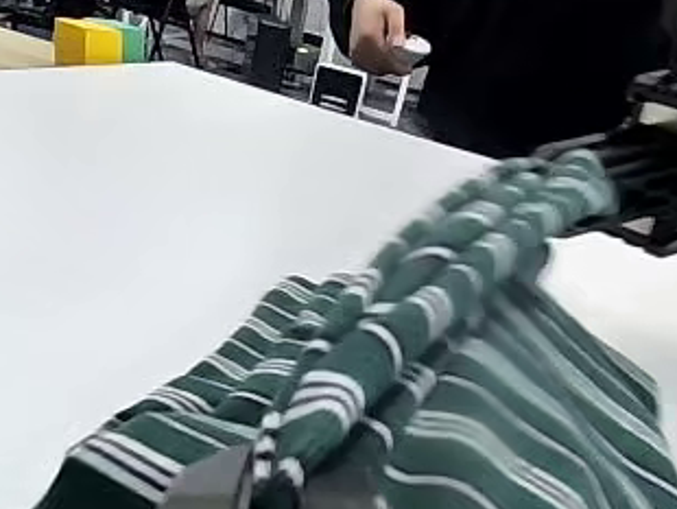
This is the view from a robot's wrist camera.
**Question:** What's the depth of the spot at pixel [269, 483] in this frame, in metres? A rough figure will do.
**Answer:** About 0.08 metres from the camera.

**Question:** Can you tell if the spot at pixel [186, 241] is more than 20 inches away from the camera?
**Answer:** no

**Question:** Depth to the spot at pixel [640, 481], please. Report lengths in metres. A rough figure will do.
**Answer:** I'd estimate 0.21 metres.

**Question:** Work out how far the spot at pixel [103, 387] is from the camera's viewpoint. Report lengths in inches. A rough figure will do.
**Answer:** That's 8 inches.

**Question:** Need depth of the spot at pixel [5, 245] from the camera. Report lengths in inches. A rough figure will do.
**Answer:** It's 11 inches away.

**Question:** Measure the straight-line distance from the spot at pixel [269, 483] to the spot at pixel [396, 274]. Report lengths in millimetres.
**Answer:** Roughly 65 millimetres.

